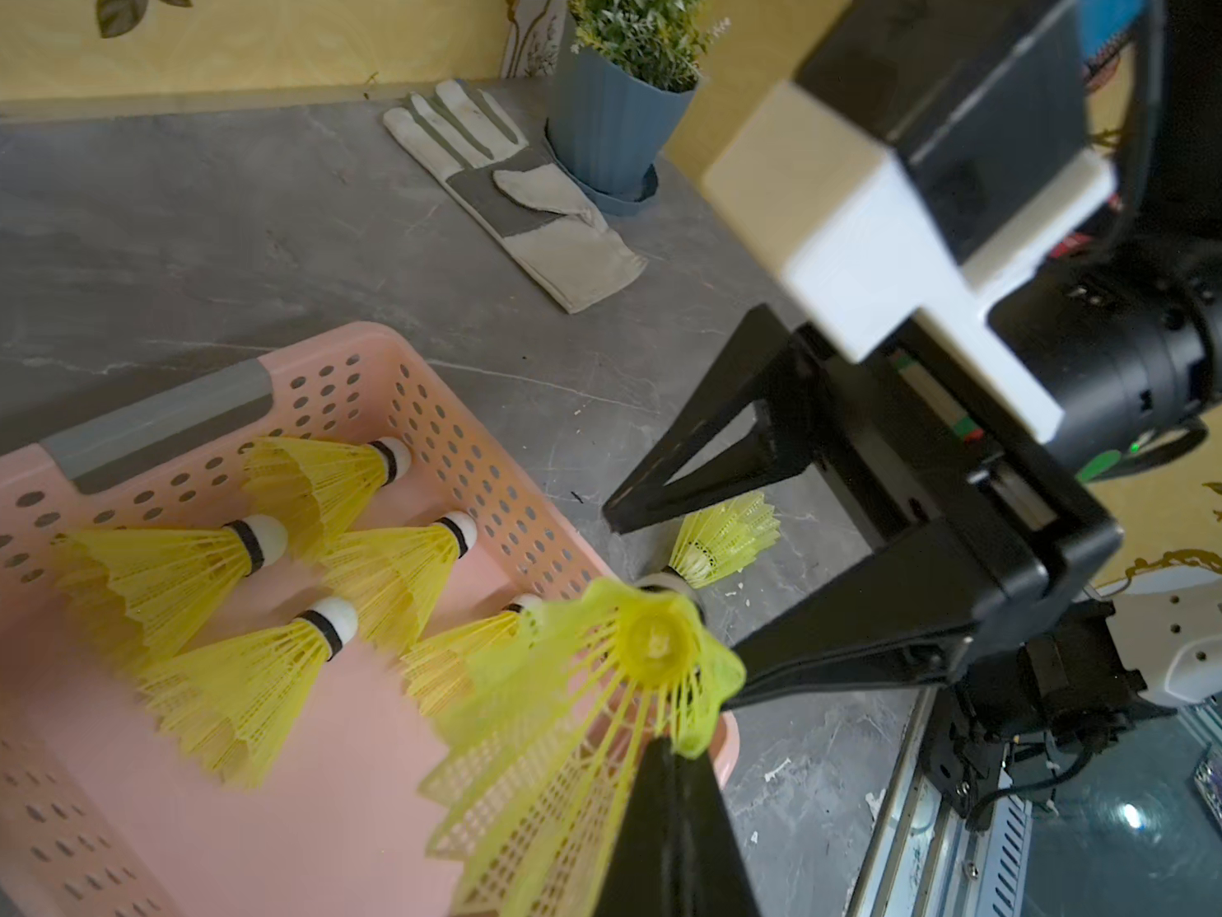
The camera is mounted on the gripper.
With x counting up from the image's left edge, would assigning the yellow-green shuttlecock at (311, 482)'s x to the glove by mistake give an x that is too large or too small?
too small

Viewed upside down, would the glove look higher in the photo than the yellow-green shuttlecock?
no

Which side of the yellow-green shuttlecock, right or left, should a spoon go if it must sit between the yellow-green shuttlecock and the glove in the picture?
right

